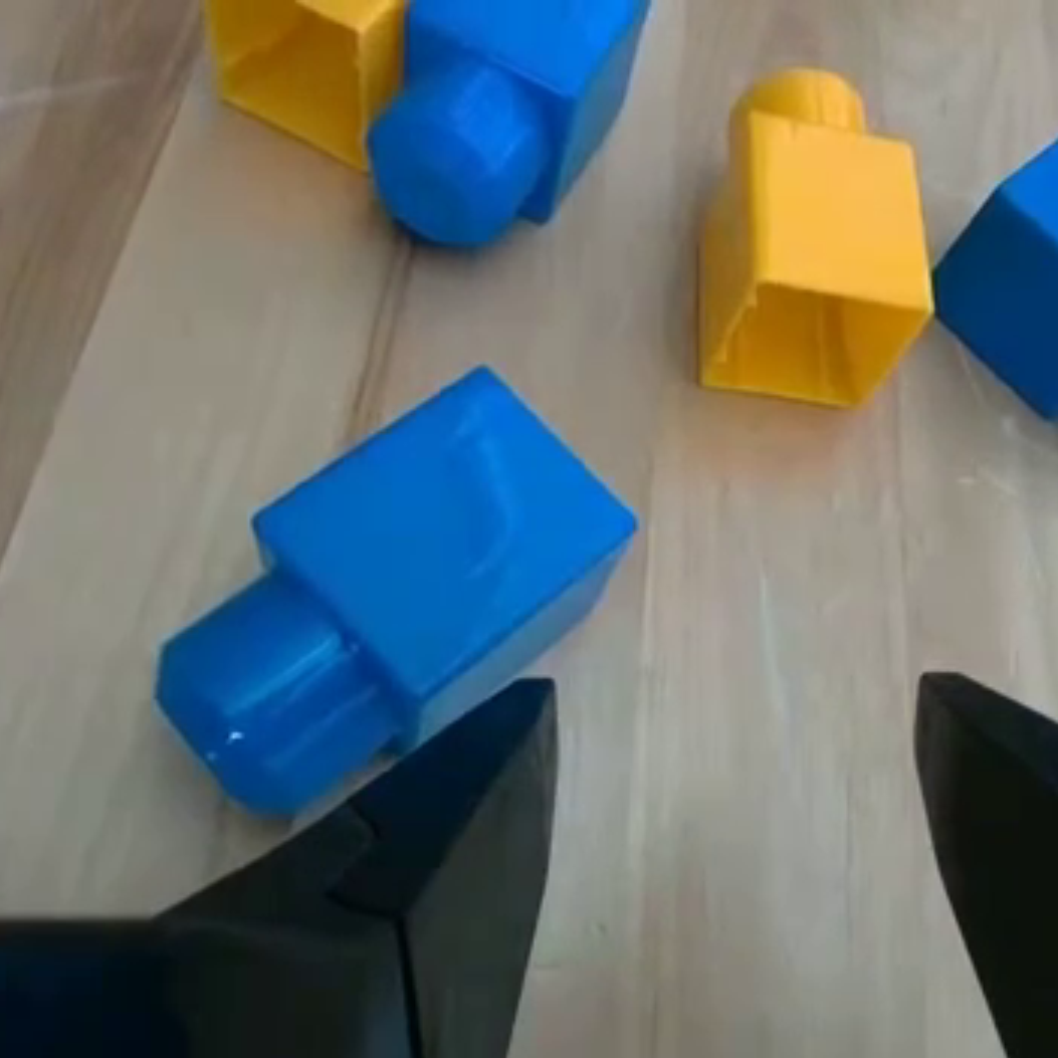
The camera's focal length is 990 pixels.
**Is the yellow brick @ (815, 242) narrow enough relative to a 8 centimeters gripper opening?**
Yes

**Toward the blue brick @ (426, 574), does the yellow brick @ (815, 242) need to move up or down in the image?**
down

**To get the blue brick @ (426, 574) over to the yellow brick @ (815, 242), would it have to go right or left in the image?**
right

